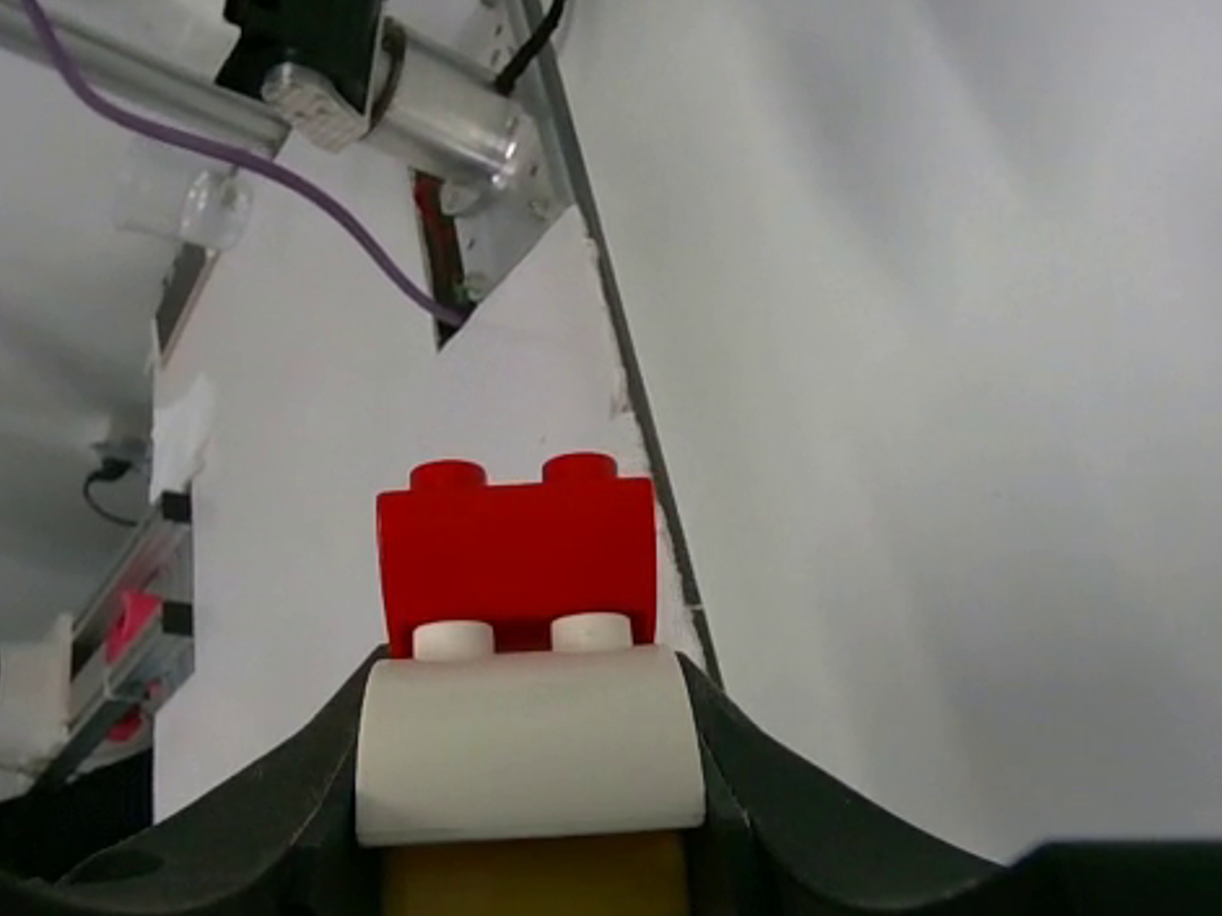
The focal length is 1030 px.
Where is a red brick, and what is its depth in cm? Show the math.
Position in the image: (520, 559)
Edges: (380, 560), (655, 546)
Apparent size = √((655 − 380)² + (560 − 546)²) = 275 px
Actual size ≈ 3.1 cm
Distance from the camera = focal length × actual size / apparent size = 1030 × 3.1 / 275 = 11.6 cm
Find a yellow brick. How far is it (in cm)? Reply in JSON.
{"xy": [533, 886], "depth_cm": 10.2}
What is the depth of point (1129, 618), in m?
0.277
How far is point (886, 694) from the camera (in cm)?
33.2
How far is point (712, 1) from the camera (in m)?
0.461
